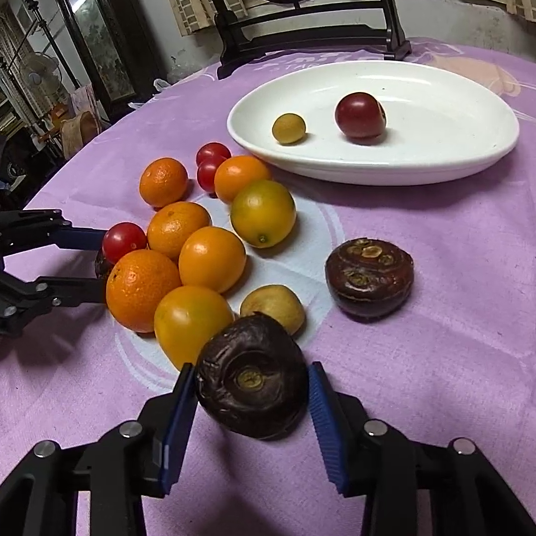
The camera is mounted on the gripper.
width (the dark brown fruit at (252, 380)) = 41 millimetres
nearer of the dark brown fruit at (252, 380) and the red tomato at (124, 238) = the dark brown fruit
farther of the purple cloth at (500, 272) and the white plate at (448, 128) = the white plate
